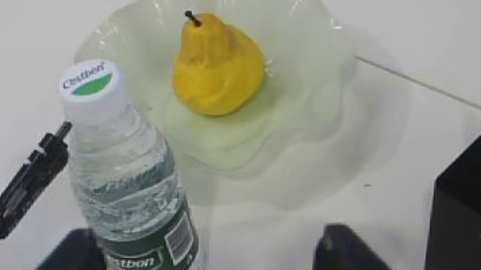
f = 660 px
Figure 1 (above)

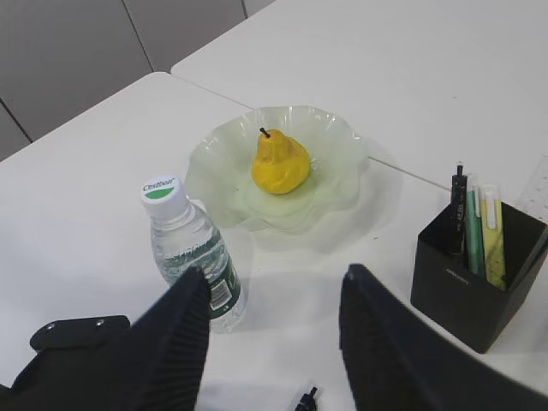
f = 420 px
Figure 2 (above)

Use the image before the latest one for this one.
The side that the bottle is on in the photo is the left.
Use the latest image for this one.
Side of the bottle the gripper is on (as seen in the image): right
